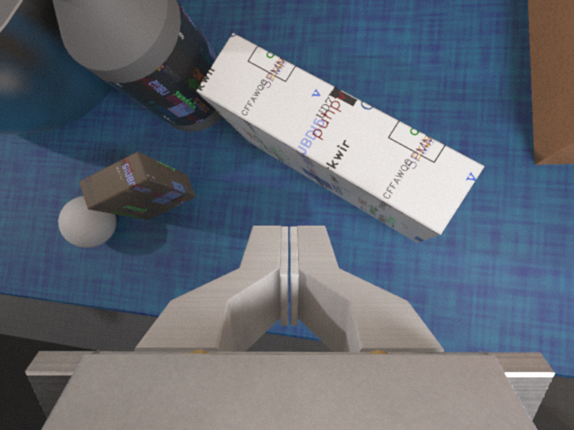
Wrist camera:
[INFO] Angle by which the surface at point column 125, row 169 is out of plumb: 90 deg
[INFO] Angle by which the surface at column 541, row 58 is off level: 90 deg
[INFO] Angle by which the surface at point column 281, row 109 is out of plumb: 90 deg
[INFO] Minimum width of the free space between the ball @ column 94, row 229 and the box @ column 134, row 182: 1.7 centimeters
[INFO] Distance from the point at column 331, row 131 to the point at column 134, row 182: 12.7 centimeters
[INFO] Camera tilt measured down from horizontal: 77 deg
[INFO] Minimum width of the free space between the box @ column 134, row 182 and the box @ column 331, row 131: 5.5 centimeters
